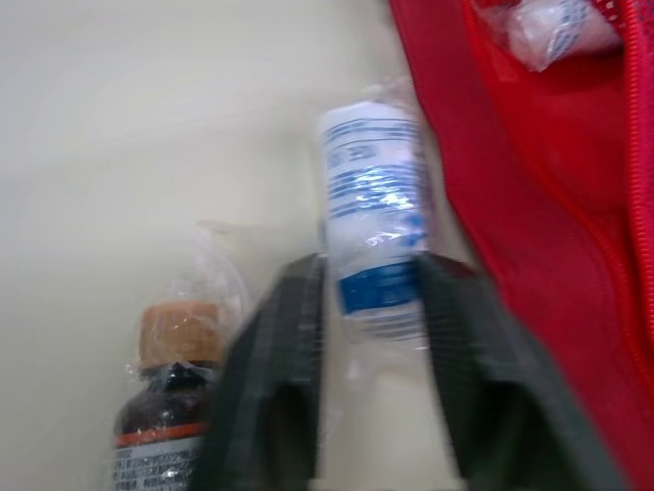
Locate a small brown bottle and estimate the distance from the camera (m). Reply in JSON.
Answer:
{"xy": [164, 409], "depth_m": 0.084}

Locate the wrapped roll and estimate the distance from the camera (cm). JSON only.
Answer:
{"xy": [373, 204], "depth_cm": 10.5}

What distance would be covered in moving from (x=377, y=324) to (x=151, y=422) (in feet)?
0.18

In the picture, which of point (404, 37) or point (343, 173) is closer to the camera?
point (343, 173)

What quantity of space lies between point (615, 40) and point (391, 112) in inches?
3.75

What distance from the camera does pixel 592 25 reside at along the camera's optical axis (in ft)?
0.46

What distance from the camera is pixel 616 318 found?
10.3 centimetres

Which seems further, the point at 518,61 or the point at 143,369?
the point at 518,61

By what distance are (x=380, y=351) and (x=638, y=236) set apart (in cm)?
7.7

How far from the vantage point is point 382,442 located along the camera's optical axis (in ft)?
0.28

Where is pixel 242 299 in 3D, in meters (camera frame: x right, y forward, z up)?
(-0.025, 0.113, -0.015)

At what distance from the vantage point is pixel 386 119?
112 mm

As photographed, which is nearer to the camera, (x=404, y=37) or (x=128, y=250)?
(x=128, y=250)

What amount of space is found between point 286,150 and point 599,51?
0.12 m

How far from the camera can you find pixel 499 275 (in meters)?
0.12

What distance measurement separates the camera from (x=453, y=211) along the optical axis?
13.0cm

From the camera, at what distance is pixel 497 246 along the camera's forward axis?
122 millimetres

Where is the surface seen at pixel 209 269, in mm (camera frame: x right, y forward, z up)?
(-35, 116, -6)

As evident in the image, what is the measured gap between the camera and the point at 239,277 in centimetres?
11.6
